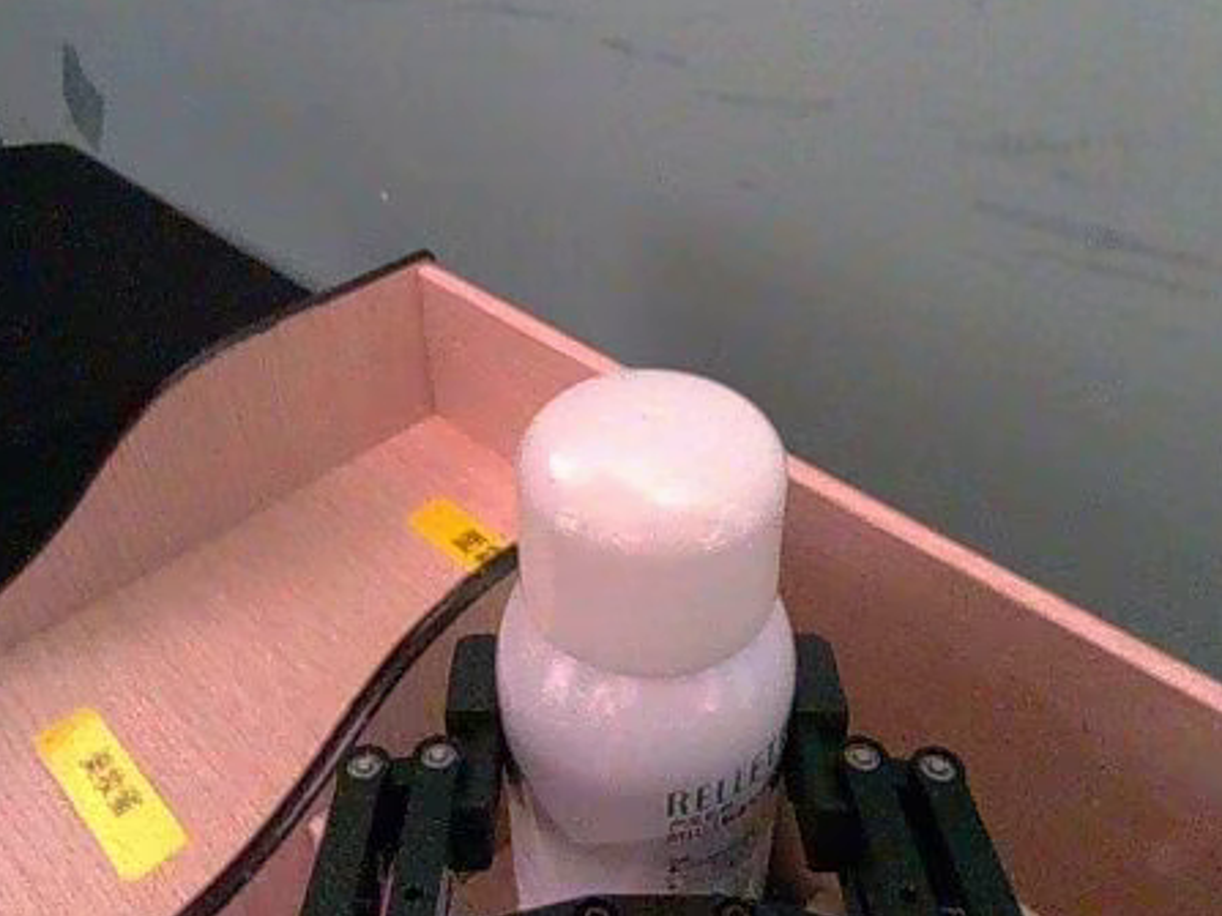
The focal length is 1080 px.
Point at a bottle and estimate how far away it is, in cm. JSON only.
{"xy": [643, 652], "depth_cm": 12.7}
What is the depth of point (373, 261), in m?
0.530
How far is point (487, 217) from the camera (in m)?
0.446
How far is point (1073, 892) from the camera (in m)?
0.224
